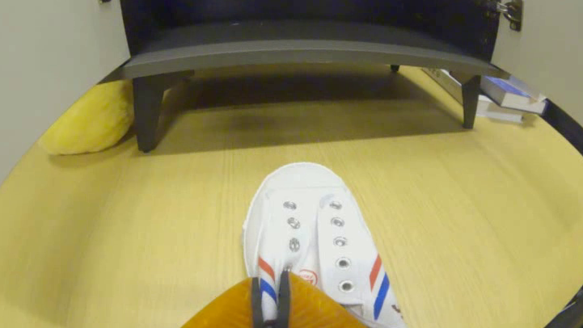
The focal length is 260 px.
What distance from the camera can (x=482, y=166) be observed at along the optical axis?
29.9 cm

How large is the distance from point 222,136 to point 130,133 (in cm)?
14.7

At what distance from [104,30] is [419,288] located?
38.6cm

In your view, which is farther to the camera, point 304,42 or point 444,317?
point 304,42

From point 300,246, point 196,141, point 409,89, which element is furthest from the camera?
point 409,89

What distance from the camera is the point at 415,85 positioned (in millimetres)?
465

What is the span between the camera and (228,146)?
0.31 meters

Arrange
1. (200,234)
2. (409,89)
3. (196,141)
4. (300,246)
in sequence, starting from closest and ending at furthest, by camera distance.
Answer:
(300,246), (200,234), (196,141), (409,89)

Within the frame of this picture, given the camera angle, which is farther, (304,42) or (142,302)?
(304,42)

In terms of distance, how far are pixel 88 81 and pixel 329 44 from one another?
0.739ft

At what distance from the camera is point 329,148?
0.32 meters

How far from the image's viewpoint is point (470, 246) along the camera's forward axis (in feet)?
0.69

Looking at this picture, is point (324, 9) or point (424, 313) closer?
point (424, 313)

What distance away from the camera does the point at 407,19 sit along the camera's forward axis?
0.39 m

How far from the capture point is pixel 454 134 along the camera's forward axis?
13.70 inches

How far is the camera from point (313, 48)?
8.58 inches

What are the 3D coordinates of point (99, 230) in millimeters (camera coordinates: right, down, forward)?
(-199, 84, 209)

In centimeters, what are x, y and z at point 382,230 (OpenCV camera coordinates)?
(8.7, 7.2, 23.0)

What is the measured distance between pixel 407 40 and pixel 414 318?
1.148 feet

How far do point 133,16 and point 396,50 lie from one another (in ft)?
0.97

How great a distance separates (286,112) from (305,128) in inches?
1.86

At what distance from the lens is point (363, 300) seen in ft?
0.40

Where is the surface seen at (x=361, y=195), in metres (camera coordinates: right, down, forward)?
(0.073, 0.038, 0.261)
